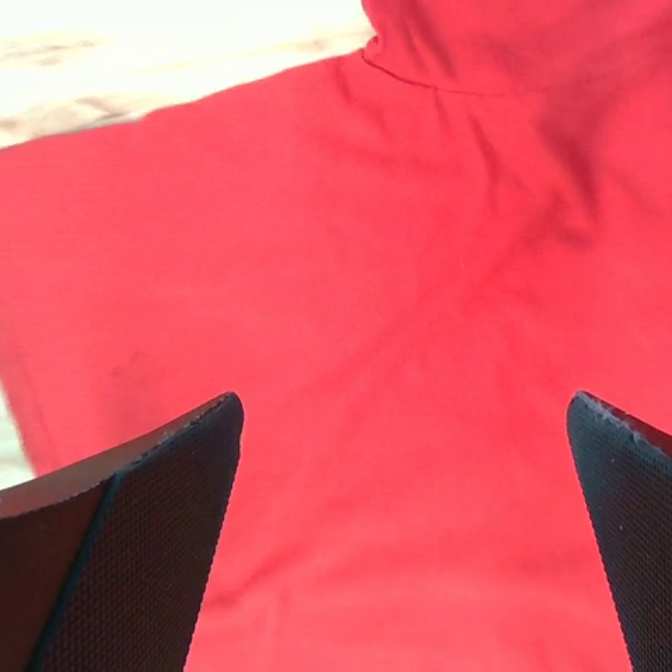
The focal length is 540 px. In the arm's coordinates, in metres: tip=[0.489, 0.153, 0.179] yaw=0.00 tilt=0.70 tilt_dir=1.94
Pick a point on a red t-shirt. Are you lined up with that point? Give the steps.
Red t-shirt: at (461, 223)
Spot straight below the gripper: (494, 308)
Gap right in the image ≈ -0.019 m
Gap up in the image ≈ 0.046 m
Image right, in the arm's axes = (cos(yaw), sin(yaw)) = (cos(0.00), sin(0.00)) = (1.000, 0.000)
Image up, in the arm's axes = (-sin(yaw), cos(yaw)) = (0.000, 1.000)
Move = gap right × image right + gap up × image up = -0.019 × (1.000, 0.000) + 0.046 × (0.000, 1.000) = (-0.019, 0.046) m
Goal = tip + move = (0.489, 0.153) + (-0.019, 0.046) = (0.470, 0.199) m
Length of the move = √((-0.019)² + 0.046²) = 0.050 m
Lined up (within 0.02 m)? 0.050 ≥ 0.02, so no
